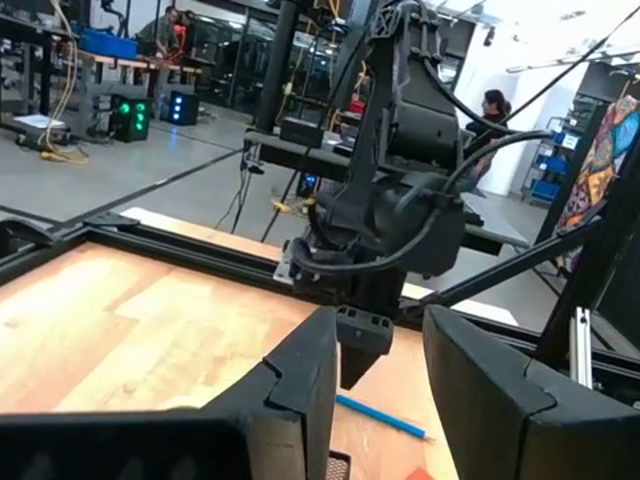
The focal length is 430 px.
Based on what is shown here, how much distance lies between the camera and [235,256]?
27.56 inches

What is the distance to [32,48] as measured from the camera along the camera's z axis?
13.060 ft

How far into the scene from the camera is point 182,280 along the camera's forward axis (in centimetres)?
62.4

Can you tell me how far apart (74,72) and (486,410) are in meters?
4.903

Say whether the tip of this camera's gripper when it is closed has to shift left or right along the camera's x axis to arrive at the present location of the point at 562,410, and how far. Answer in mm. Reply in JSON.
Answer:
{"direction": "right", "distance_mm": 17}

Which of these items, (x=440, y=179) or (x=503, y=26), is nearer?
(x=440, y=179)

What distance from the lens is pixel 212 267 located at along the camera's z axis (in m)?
0.659

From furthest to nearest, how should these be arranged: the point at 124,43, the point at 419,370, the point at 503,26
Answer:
the point at 503,26, the point at 124,43, the point at 419,370

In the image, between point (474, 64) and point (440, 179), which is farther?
point (474, 64)

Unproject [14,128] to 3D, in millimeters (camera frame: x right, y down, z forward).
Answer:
(-2611, -951, 3789)

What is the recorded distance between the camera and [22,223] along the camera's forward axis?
57.6 centimetres

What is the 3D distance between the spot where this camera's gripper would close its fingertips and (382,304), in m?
0.296

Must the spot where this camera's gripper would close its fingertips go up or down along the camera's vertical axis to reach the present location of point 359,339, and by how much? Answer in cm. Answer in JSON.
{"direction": "down", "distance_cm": 6.2}

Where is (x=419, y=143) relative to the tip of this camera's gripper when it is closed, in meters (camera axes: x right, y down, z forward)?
(0.073, -0.106, 0.273)

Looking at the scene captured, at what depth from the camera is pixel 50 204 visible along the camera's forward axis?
280.8cm

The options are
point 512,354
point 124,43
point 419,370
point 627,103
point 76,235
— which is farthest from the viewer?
point 124,43

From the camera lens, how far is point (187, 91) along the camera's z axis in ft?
17.572

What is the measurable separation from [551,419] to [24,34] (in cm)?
464.7

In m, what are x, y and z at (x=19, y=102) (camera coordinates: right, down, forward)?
(-2.817, -1.295, 4.160)

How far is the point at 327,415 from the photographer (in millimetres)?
84

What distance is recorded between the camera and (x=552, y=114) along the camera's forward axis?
5092 millimetres

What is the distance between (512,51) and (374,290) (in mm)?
5553

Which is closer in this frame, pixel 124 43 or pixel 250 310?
pixel 250 310

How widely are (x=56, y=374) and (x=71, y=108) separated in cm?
473.0

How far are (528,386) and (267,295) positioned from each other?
596mm

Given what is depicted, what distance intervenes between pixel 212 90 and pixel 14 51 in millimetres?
2026

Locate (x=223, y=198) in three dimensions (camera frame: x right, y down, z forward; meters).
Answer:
(-0.834, -0.364, 3.795)
